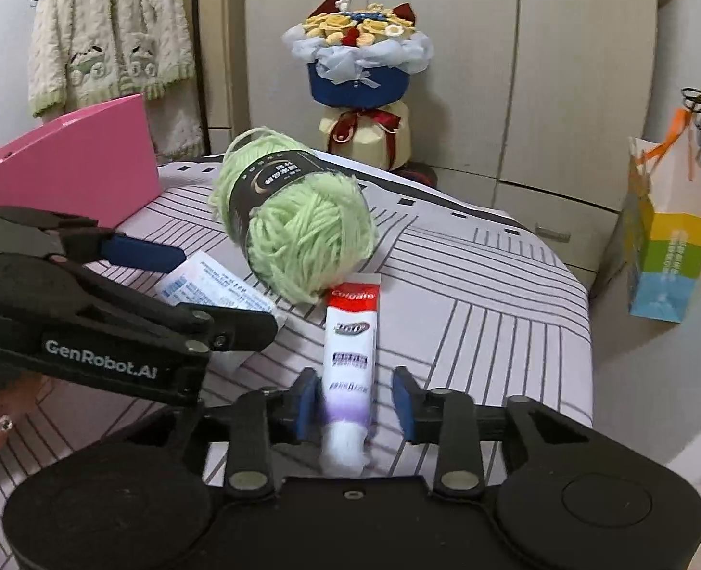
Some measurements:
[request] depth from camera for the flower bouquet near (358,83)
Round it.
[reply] 57 cm
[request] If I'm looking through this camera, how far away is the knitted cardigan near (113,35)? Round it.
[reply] 68 cm
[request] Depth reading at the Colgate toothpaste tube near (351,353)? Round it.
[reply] 16 cm
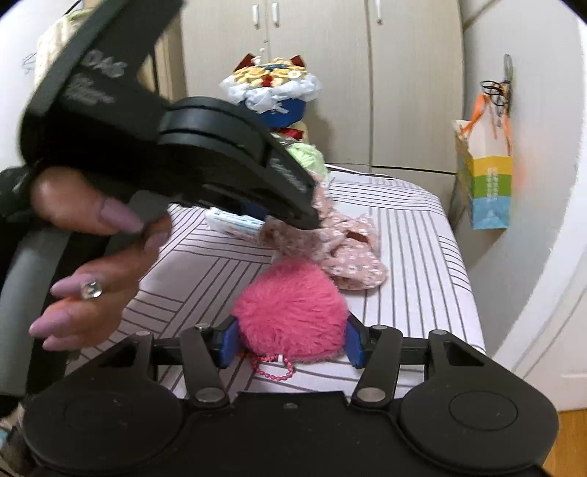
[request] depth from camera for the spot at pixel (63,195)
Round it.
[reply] 7 cm
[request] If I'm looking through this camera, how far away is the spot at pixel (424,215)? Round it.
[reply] 29 cm
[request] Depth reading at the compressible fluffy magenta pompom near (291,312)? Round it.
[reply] 13 cm
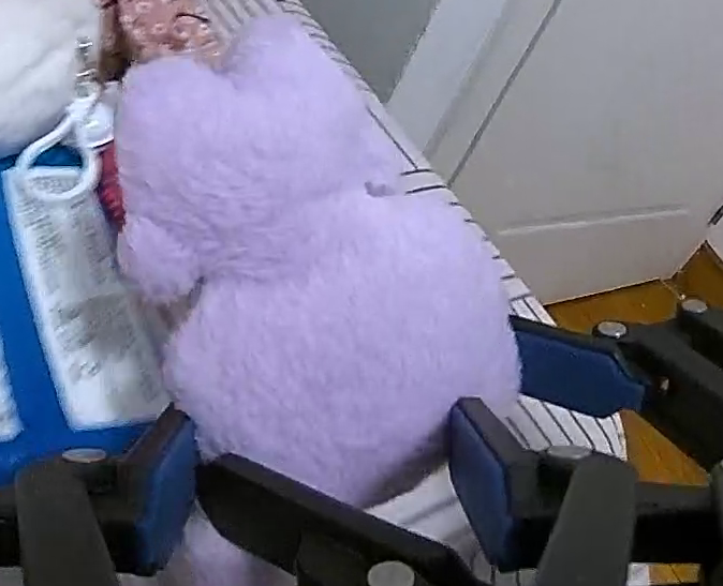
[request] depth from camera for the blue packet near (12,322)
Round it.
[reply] 20 cm
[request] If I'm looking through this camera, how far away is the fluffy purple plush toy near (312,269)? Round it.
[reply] 15 cm
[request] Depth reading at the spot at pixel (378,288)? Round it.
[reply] 15 cm
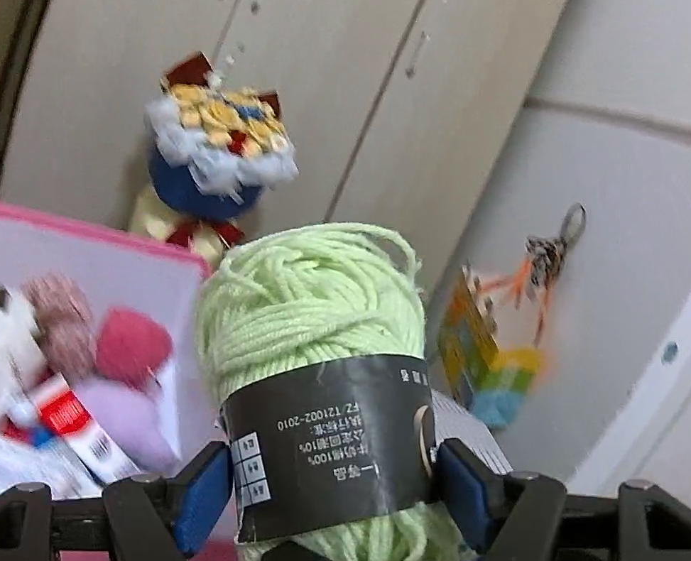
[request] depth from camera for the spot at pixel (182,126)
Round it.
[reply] 75 cm
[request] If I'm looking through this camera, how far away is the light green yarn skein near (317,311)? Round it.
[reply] 14 cm
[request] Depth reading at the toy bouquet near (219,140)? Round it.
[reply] 77 cm
